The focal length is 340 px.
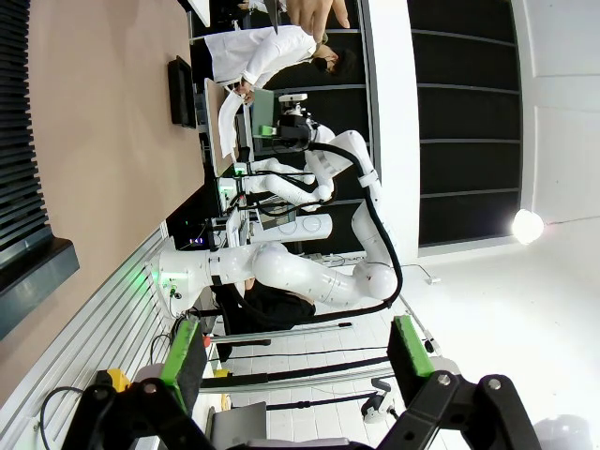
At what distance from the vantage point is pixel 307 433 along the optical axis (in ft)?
8.40

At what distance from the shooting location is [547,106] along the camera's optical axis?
4030 mm

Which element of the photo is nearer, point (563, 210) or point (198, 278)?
point (198, 278)

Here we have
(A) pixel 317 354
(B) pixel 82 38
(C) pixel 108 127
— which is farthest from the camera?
(A) pixel 317 354

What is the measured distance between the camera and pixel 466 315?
3.75 m

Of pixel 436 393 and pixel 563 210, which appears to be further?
pixel 563 210

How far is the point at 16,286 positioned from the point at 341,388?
10.167 feet

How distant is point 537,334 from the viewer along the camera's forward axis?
3094 millimetres

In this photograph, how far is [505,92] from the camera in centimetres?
458.6

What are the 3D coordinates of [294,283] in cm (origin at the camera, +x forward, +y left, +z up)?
(95.7, 1.3, -15.2)

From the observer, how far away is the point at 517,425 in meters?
0.08

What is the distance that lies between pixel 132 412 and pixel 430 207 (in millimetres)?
5547

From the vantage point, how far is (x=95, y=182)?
0.40 meters

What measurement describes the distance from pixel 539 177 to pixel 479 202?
117.2 centimetres

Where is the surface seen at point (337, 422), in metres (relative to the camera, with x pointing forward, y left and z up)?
(2.646, -0.339, -1.688)

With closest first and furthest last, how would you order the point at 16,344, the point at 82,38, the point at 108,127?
the point at 16,344, the point at 82,38, the point at 108,127

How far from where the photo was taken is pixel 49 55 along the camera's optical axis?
0.28 meters

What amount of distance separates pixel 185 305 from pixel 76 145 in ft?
2.39

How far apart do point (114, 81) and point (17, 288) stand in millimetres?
405

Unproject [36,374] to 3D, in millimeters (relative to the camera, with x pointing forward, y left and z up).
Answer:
(363, 393, -216)

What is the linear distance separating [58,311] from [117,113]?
335 mm

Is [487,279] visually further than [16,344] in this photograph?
Yes

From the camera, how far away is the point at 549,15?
3311 mm
